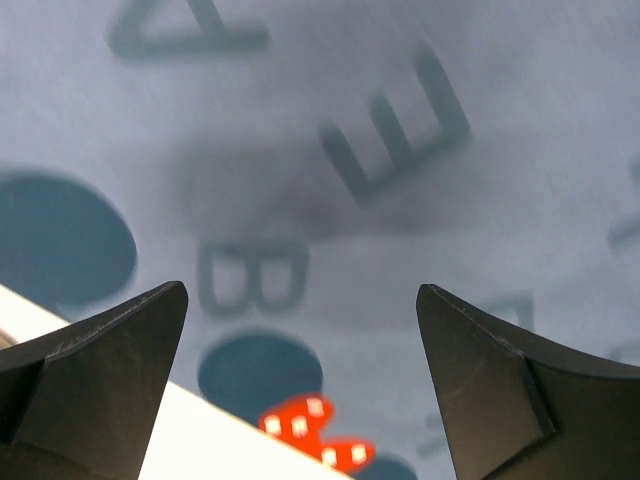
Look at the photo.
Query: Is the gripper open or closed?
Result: The gripper is open.
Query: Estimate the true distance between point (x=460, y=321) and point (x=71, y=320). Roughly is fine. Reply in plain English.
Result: Around 188 mm, point to point.
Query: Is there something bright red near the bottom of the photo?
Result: Yes, there is.
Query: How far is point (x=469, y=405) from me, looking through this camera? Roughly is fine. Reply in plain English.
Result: That's 100 mm.
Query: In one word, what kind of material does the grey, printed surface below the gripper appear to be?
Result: Fabric
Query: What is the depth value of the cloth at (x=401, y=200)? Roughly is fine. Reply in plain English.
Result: 174 mm, roughly.
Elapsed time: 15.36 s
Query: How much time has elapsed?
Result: 15.36 s
